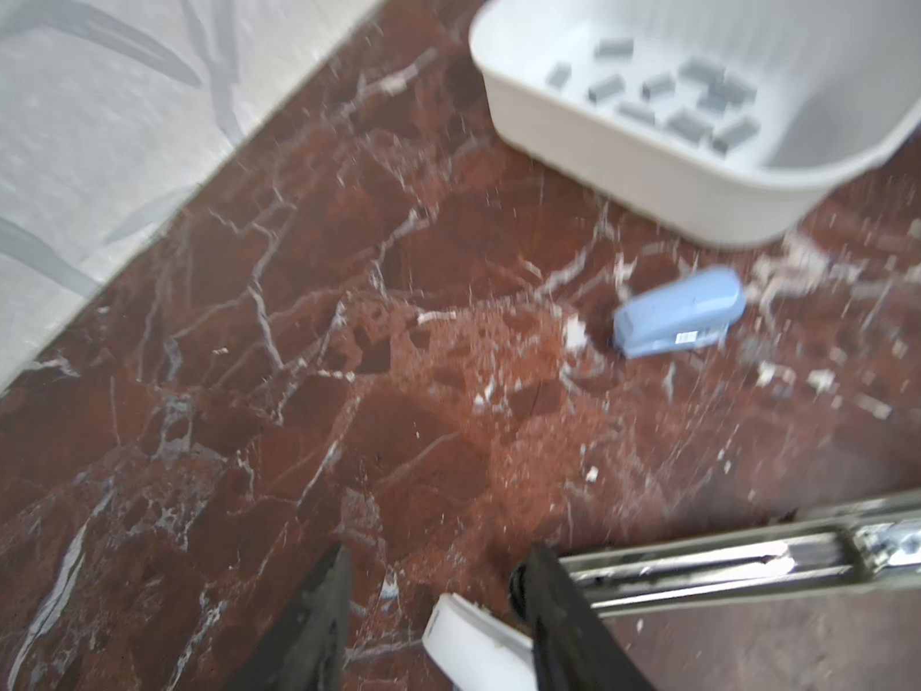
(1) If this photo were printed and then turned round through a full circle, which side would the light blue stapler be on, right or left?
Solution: right
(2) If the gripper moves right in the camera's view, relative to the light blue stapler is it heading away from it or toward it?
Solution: toward it
